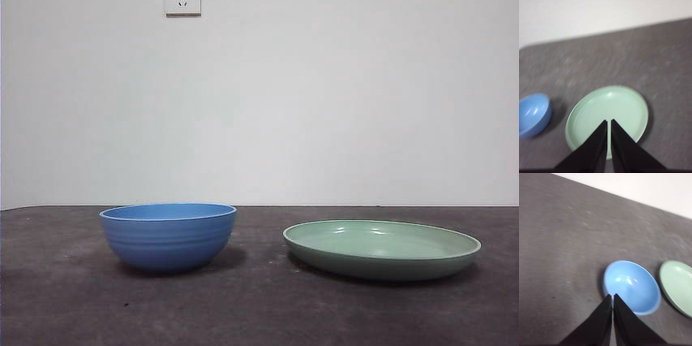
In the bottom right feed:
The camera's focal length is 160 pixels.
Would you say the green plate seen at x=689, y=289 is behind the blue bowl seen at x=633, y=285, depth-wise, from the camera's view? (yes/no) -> Yes.
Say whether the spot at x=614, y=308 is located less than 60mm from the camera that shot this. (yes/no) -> No.
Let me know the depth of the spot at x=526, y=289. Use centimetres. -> 31.9cm, roughly.
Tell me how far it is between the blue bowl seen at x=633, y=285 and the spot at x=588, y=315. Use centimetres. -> approx 13.9cm
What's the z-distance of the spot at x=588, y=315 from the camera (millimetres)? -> Approximately 331mm.
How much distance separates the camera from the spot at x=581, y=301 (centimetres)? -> Roughly 34.5cm.
